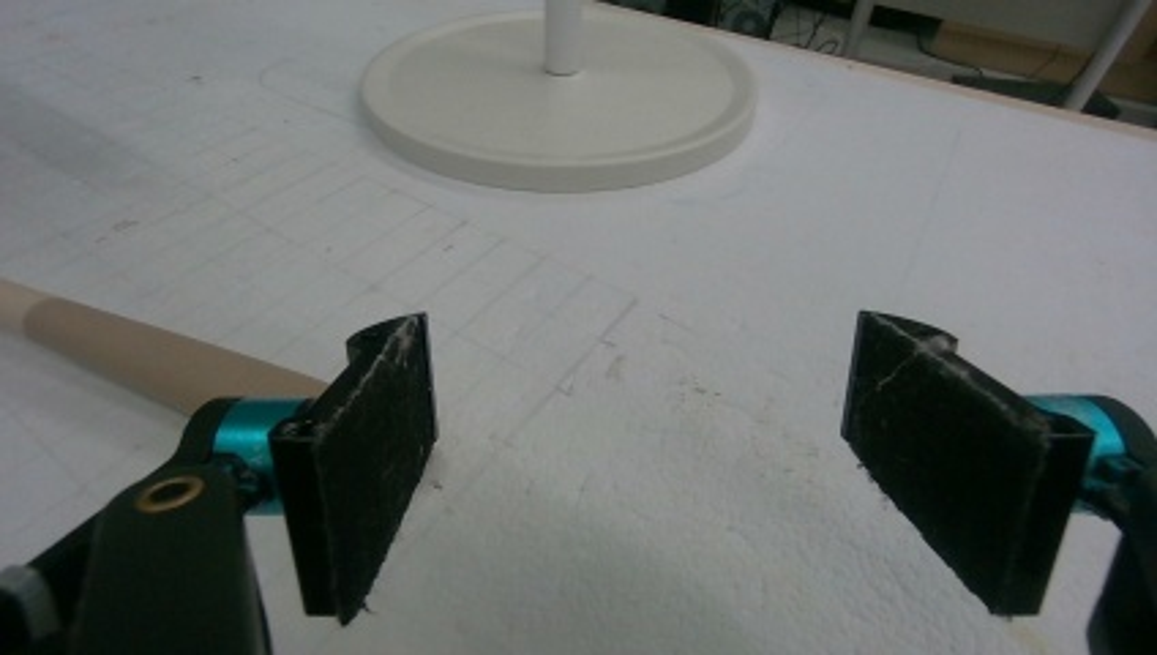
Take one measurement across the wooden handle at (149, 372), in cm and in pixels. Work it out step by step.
Physical size: about 1.8 cm
Edge pixels: (143, 395), (162, 332)
Size in the image = sqrt((162 - 143)^2 + (395 - 332)^2) = 66 px
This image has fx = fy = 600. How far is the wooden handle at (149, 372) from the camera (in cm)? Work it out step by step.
Depth = focal length * physical size / size in the image = 600 * 1.8 / 66 = 16.4 cm
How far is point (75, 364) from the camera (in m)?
0.18
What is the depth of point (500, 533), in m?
0.14
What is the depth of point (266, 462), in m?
0.07
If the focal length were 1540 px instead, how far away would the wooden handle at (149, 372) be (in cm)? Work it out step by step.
Depth = focal length * physical size / size in the image = 1540 * 1.8 / 66 = 42.0 cm
